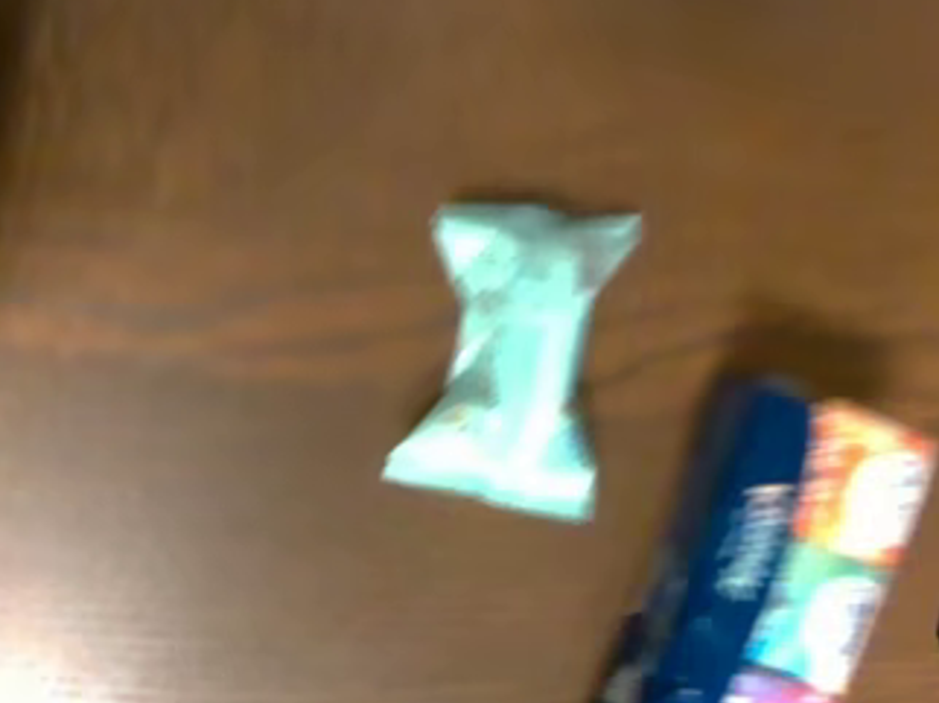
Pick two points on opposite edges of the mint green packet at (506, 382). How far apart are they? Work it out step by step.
Physical span ≈ 12.5 cm
Endpoints: (485, 501), (537, 208)
Span in the image = √((537 − 485)² + (501 − 208)²) = 298 px
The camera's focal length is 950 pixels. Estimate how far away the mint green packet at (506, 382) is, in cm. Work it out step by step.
Depth = focal length × physical span / span in the image = 950 × 12.5 / 298 = 39.8 cm
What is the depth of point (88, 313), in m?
0.40
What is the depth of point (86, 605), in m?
0.38
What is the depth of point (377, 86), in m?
0.42
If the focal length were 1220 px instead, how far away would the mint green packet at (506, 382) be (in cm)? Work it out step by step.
Depth = focal length × physical span / span in the image = 1220 × 12.5 / 298 = 51.2 cm
